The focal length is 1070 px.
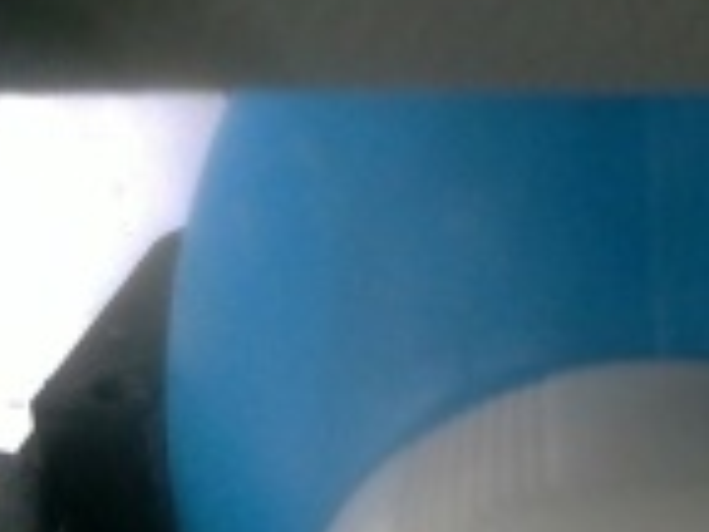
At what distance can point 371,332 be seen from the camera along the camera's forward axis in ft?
0.258

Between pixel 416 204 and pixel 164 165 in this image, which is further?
pixel 164 165

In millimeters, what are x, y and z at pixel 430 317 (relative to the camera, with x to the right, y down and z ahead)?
(6, 4, 77)

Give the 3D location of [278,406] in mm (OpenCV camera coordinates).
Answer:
(-6, 11, 83)

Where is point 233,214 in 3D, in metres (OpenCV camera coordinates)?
(-0.009, -0.004, 0.087)

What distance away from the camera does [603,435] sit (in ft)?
0.213

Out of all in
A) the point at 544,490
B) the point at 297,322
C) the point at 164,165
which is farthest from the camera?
the point at 164,165

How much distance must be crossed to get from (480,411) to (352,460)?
0.012 metres

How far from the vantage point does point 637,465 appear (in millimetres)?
62

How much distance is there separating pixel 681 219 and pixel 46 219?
26.3 centimetres

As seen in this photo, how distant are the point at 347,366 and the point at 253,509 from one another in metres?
0.014

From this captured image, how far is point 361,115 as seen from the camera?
8.2 cm

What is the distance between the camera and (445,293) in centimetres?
7.7

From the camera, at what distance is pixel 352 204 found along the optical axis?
81mm

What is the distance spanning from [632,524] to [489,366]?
0.063 feet

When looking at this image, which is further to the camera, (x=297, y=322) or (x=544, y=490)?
(x=297, y=322)

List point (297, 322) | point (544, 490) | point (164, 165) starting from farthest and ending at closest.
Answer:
point (164, 165) → point (297, 322) → point (544, 490)

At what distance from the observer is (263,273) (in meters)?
0.084

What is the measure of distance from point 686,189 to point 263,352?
3.4 cm

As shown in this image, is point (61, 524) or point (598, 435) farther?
point (61, 524)

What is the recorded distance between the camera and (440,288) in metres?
0.077

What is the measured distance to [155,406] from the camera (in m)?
0.093

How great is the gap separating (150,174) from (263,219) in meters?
0.223
